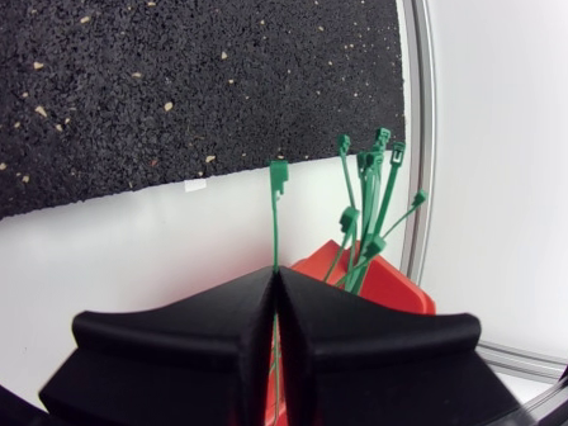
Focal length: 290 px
How much distance separates the camera from the spot at pixel 309,198?
Answer: 24.8 cm
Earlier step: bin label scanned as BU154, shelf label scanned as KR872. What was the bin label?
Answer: BU154
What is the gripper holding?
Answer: The gripper is holding a green zip tie.
Depth reading at the red box @ 387,280?
Answer: 18.6 cm
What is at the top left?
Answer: A black speckled mat
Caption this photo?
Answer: Gripper picking a green zip tie from a red container
Work out how far the spot at pixel 507,140 is from the red box @ 387,280.
Answer: 37.8 cm
